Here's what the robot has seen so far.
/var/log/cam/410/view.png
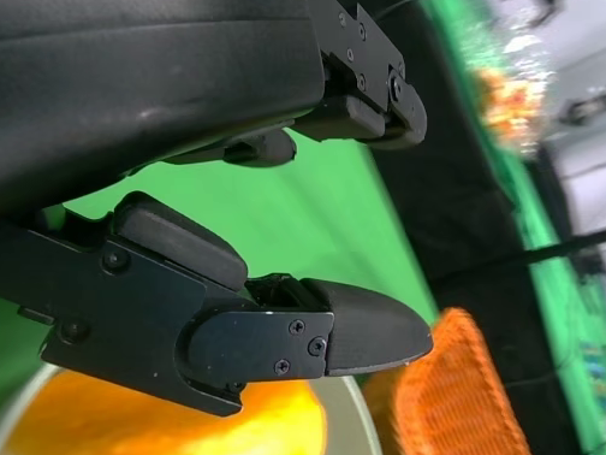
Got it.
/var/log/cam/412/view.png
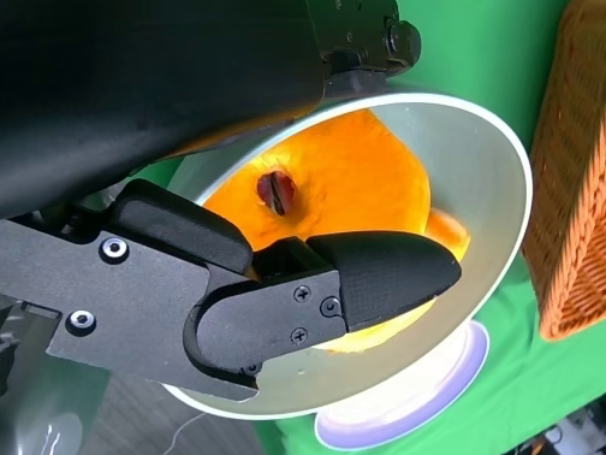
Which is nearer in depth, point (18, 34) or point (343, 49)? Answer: Point (18, 34).
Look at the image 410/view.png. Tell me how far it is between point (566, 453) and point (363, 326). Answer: 98.1 centimetres.
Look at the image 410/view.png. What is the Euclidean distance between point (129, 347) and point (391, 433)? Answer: 28.8 centimetres.
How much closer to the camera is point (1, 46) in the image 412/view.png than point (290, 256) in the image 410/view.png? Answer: 34.3 centimetres.
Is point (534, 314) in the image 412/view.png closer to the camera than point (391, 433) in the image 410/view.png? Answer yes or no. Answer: No.
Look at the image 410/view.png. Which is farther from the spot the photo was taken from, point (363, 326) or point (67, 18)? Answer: Point (363, 326).
